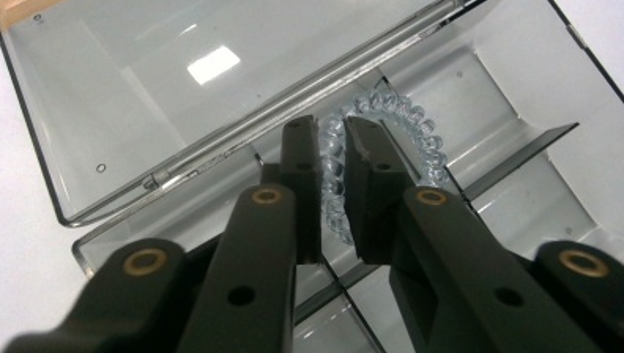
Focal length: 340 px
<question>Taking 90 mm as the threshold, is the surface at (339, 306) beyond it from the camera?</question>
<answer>yep</answer>
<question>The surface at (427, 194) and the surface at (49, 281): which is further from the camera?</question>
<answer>the surface at (49, 281)</answer>
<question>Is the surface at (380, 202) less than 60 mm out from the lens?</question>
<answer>nope</answer>
